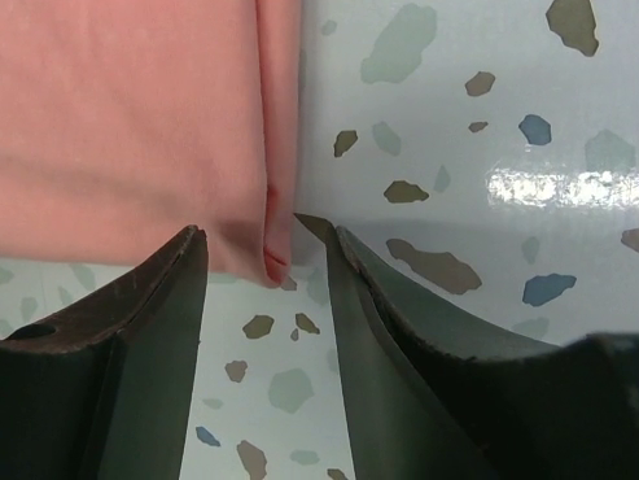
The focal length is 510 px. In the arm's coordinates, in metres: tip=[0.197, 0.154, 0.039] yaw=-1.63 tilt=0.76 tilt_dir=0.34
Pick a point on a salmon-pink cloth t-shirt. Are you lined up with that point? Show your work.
Salmon-pink cloth t-shirt: pixel (73, 29)
Going straight down, the gripper lands at: (290, 217)
Gap right in the image ≈ -0.077 m
Gap up in the image ≈ 0.064 m
Image right, in the arm's axes = (cos(yaw), sin(yaw)) = (cos(-1.63), sin(-1.63)) = (-0.059, -0.998)
Image up, in the arm's axes = (-sin(yaw), cos(yaw)) = (0.998, -0.059)
Move = gap right × image right + gap up × image up = -0.077 × (-0.059, -0.998) + 0.064 × (0.998, -0.059) = (0.068, 0.073) m
Goal = tip + move = (0.197, 0.154) + (0.068, 0.073) = (0.265, 0.227) m
Length of the move = √(0.068² + 0.073²) = 0.100 m
Lined up (within 0.02 m)? 0.100 ≥ 0.02, so no
